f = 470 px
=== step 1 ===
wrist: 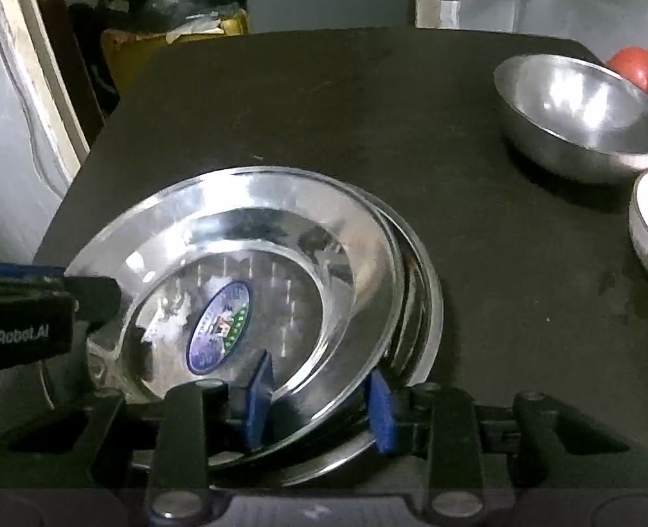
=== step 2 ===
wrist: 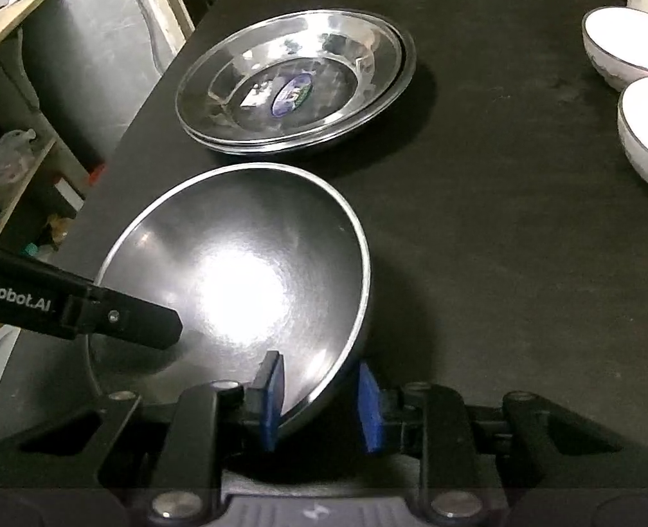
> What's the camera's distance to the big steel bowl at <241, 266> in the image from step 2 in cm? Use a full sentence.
Measured from the camera, the big steel bowl at <241, 266> in the image from step 2 is 20.6 cm away.
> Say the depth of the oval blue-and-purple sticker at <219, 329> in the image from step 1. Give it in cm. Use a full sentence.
The oval blue-and-purple sticker at <219, 329> in the image from step 1 lies at roughly 19.0 cm from the camera.
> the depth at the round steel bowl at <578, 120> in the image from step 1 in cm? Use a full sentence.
The depth of the round steel bowl at <578, 120> in the image from step 1 is 28.9 cm.
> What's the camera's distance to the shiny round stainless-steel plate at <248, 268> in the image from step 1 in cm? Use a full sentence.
In camera coordinates, the shiny round stainless-steel plate at <248, 268> in the image from step 1 has a depth of 20.7 cm.
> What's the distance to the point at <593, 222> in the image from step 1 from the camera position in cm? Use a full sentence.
Looking through the camera, the point at <593, 222> in the image from step 1 is about 25.6 cm away.
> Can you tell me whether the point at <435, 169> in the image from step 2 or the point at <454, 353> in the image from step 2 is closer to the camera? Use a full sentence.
Between the point at <435, 169> in the image from step 2 and the point at <454, 353> in the image from step 2, the one more in the foreground is the point at <454, 353> in the image from step 2.
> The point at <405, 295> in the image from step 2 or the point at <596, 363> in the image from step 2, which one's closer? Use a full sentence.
Comparing the point at <596, 363> in the image from step 2 with the point at <405, 295> in the image from step 2, the nearer to the camera is the point at <596, 363> in the image from step 2.
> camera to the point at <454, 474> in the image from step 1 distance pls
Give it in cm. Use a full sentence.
Measured from the camera, the point at <454, 474> in the image from step 1 is 6.3 cm away.
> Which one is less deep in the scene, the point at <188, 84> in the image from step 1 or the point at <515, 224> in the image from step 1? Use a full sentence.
Between the point at <188, 84> in the image from step 1 and the point at <515, 224> in the image from step 1, the lens is nearest to the point at <515, 224> in the image from step 1.
